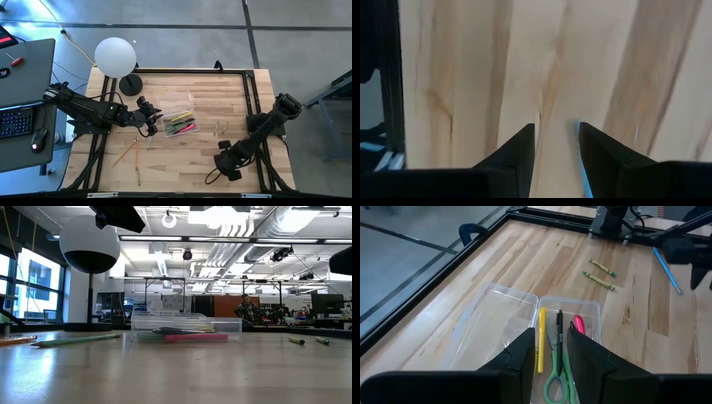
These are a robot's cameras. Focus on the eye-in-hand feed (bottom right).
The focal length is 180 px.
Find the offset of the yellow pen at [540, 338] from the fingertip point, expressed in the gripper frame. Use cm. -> 0.4 left, 12.6 down, 21.8 forward
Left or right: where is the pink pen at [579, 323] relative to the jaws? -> right
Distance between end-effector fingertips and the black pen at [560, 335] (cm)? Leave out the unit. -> 26.0
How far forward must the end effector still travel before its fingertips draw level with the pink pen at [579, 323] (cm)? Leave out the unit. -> 24.7
